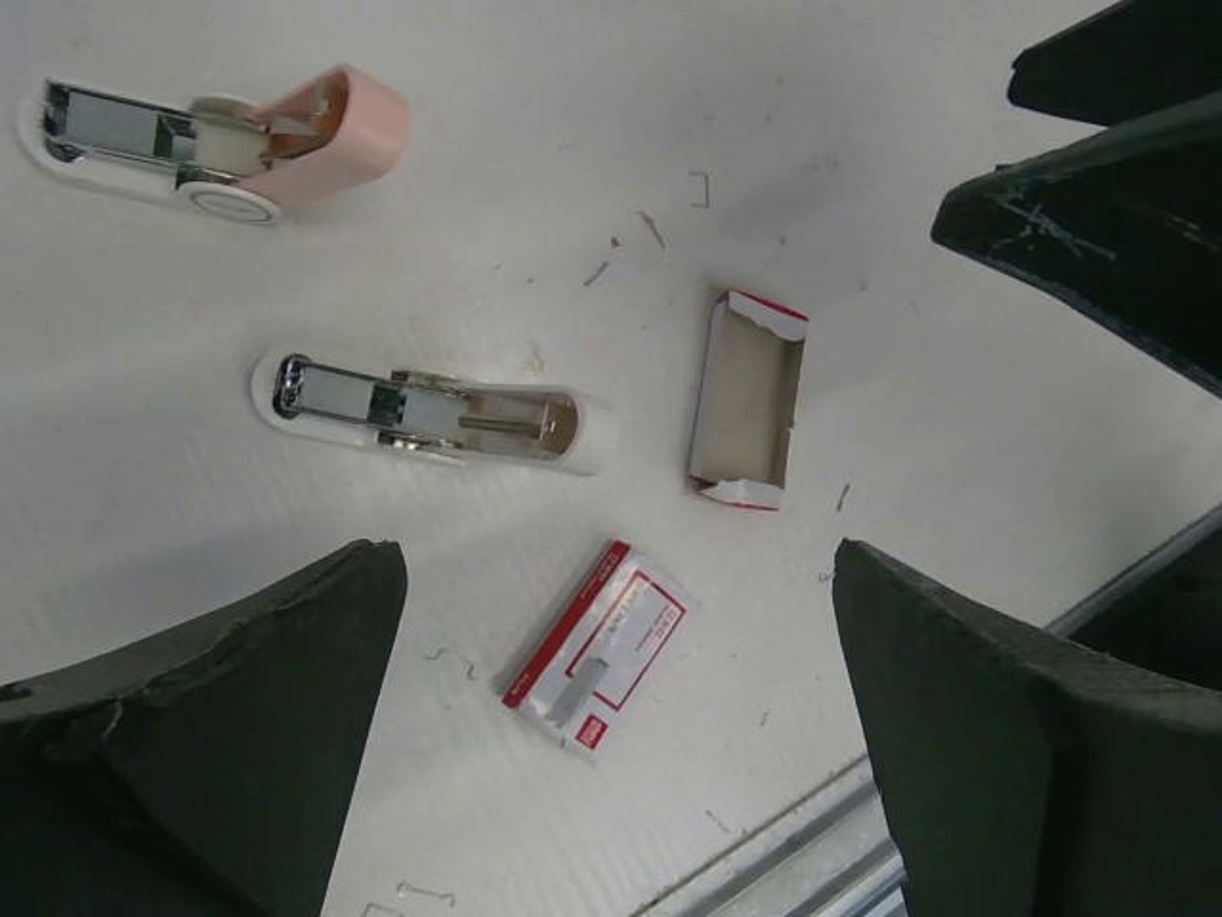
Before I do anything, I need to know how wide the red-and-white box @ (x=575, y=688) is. The red-and-white box @ (x=575, y=688) is approximately 3.6 cm in width.
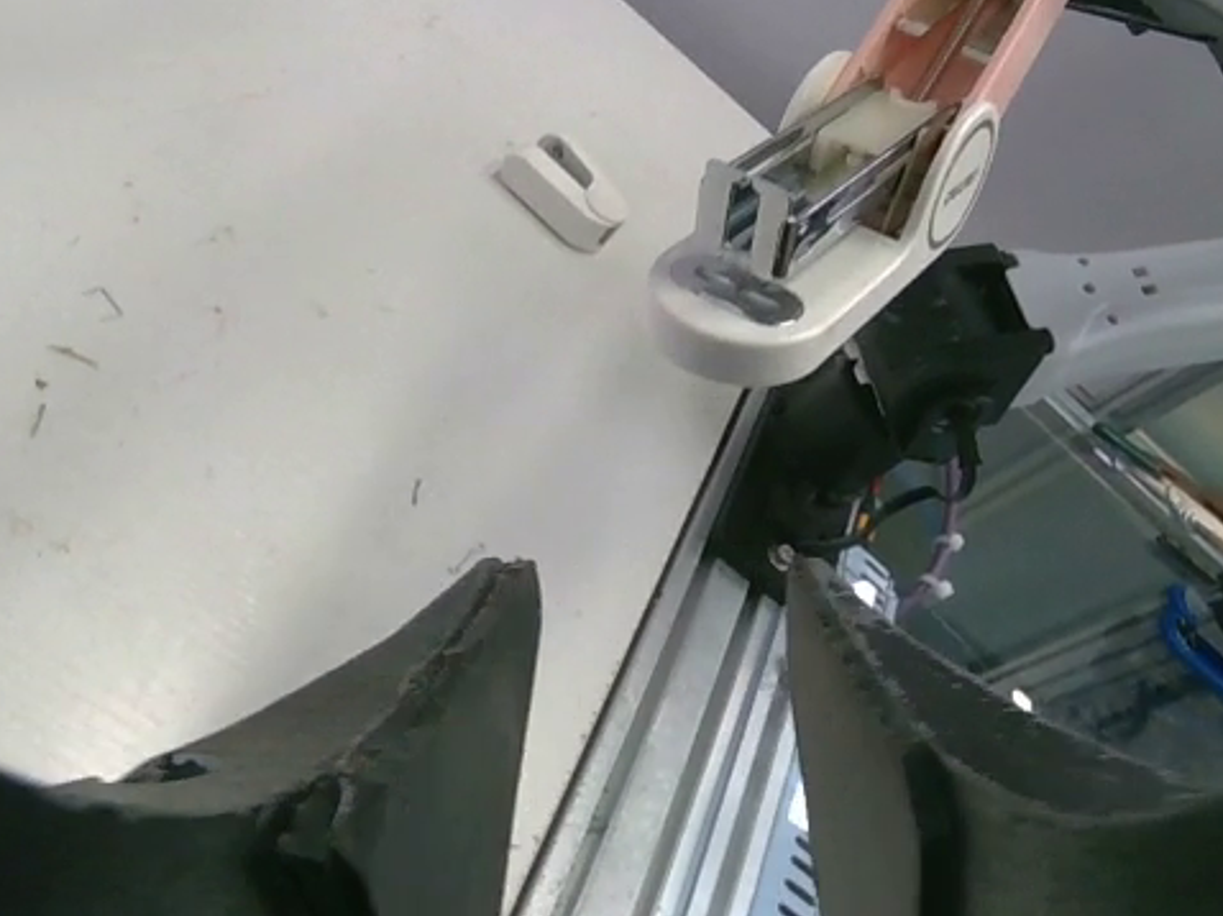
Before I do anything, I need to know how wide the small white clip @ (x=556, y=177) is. The small white clip @ (x=556, y=177) is approximately 4.2 cm in width.
